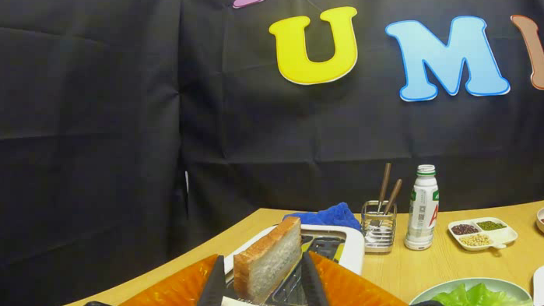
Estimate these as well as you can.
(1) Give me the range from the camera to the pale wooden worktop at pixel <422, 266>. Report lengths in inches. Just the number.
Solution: 14.8
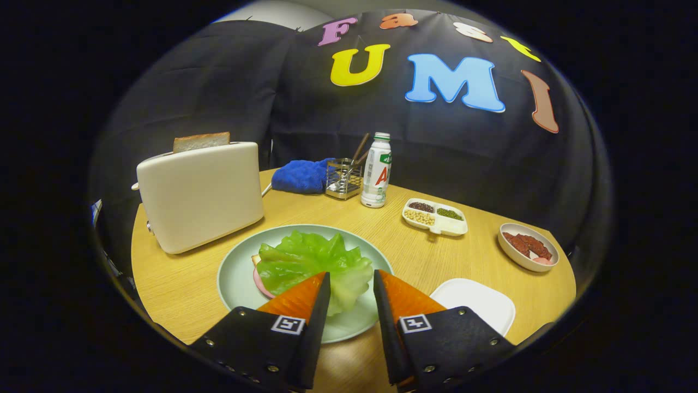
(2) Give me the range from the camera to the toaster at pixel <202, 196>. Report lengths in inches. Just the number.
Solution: 7.4
